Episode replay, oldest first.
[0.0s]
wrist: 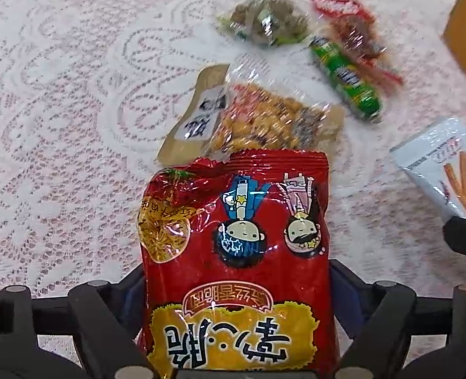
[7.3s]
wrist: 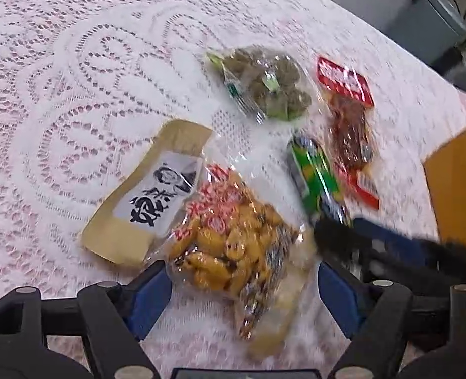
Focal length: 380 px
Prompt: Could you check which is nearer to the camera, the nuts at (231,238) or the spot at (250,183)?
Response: the nuts at (231,238)

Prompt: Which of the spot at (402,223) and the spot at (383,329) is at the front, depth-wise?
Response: the spot at (383,329)

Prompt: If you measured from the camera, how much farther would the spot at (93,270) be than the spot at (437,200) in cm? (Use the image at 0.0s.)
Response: 2.7 cm

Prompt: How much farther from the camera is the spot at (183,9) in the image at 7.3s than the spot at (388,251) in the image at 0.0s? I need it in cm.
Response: 5.9 cm

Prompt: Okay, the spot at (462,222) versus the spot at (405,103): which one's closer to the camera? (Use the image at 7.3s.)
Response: the spot at (462,222)

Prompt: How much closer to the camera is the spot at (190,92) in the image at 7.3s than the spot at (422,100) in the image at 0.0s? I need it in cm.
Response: 5.0 cm

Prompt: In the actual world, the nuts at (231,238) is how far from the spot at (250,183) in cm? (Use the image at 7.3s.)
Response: 6.1 cm

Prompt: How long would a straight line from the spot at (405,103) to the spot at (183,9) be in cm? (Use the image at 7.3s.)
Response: 27.0 cm

